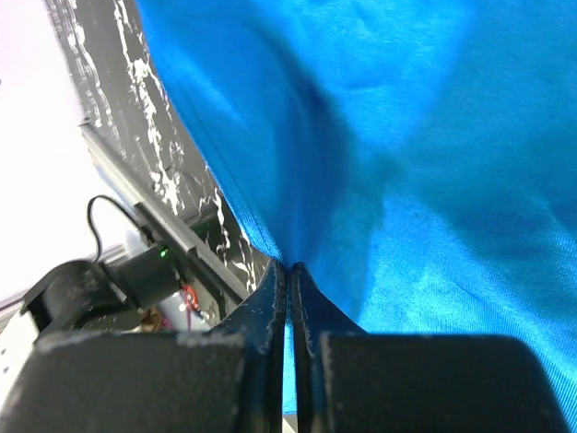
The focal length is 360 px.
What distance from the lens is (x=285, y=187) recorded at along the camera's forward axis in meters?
0.149

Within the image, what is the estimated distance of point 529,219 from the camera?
0.357ft

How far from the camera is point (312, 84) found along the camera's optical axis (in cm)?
15.0

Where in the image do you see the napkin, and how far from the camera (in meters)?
(438, 179), 0.126 meters

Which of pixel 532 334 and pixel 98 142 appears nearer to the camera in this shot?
pixel 532 334

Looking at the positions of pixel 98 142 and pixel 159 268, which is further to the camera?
pixel 98 142

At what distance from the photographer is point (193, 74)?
146 mm

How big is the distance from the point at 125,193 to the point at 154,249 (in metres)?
0.140

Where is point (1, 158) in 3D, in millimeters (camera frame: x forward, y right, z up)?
(534, -424, 85)

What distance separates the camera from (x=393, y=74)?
0.400 ft

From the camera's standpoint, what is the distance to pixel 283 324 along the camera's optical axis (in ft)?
0.276

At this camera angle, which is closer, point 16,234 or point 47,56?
point 47,56

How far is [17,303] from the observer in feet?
2.202

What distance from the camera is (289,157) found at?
15.2 centimetres

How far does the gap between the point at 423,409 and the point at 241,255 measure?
0.275 m

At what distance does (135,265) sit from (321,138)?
1.056 feet

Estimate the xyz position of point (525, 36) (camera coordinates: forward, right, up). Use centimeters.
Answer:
(9.0, 6.0, 4.6)

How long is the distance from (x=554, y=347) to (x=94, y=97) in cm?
48.5
